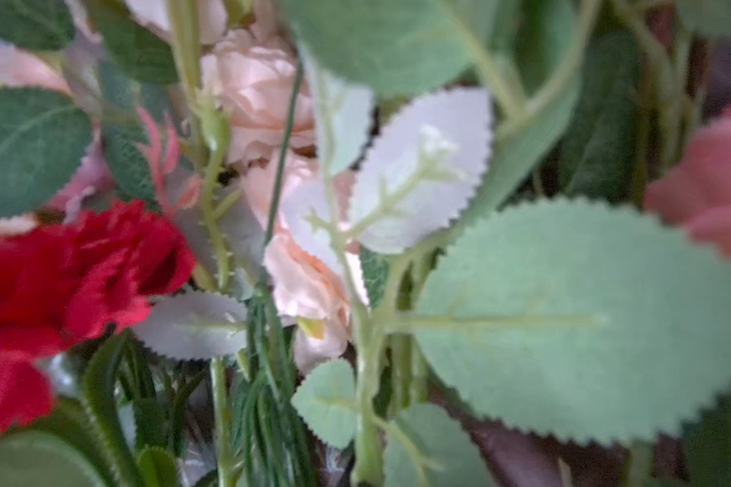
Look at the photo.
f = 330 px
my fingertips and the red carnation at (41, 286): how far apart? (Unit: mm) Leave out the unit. 93
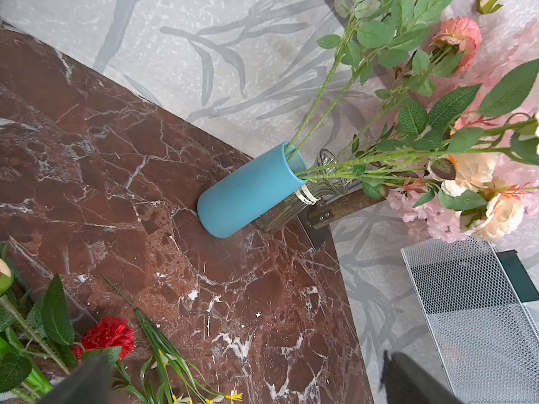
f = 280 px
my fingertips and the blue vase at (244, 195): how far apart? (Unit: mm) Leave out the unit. 388
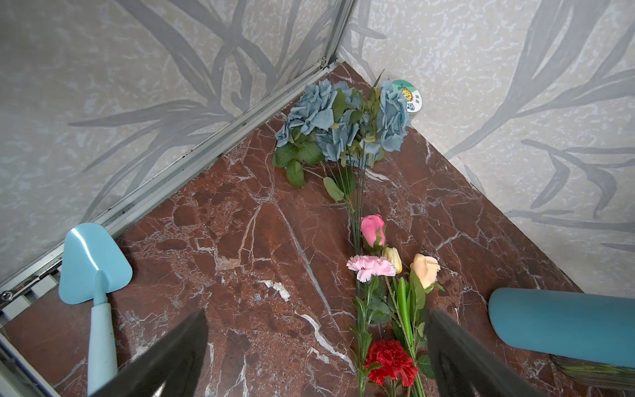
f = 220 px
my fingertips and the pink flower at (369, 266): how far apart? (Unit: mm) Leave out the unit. 252
